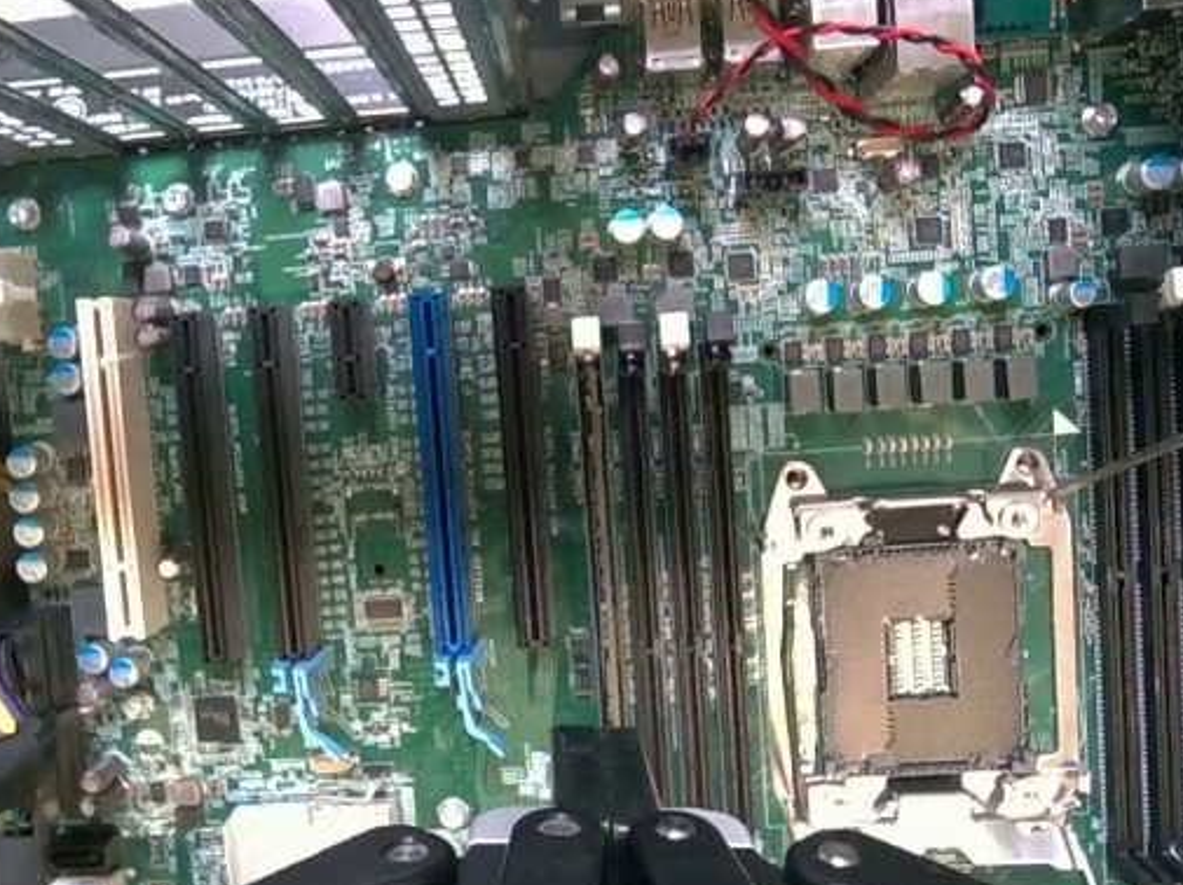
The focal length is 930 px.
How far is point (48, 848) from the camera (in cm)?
24.4
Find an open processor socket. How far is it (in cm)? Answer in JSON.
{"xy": [924, 656], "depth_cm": 23.0}
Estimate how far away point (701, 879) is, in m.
0.095
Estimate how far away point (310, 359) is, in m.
0.238
